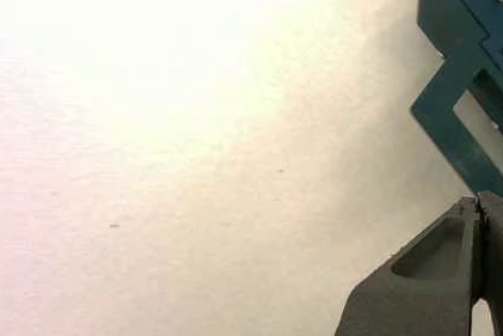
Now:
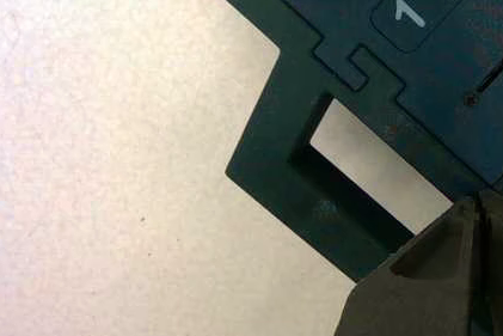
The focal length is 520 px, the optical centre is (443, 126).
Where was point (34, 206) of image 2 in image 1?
[202, 146]
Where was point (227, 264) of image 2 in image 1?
[335, 217]
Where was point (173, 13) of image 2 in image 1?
[341, 25]
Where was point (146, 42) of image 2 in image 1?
[317, 41]
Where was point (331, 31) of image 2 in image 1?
[494, 33]
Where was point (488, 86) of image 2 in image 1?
out of view
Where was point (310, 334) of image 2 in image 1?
hidden
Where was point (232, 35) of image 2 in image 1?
[378, 47]
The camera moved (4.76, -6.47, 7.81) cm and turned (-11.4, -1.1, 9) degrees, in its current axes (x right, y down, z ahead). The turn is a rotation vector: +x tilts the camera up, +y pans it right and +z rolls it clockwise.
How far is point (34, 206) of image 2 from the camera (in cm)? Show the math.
Match in image 1: (202, 146)
Lens distortion: too large to triangulate
Estimated depth: about 23.6 cm
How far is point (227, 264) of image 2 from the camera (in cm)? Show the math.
Match in image 1: (335, 217)
Lens distortion: small
With the camera's turn undone = (335, 217) rotated by (11.4, 1.1, -9) degrees = (354, 128)
Shift in y = 128 - 264 = -136 px
Pixels from centre = 128 - 126 = 2 px
Depth = (focal length * move down - pixels from centre * move ahead) / shift = (520 * (-6.47) - 2 * 7.81) / (-136) = (-3364.4 - 15.62) / (-136) = -3380.02 / (-136) = 24.9 cm
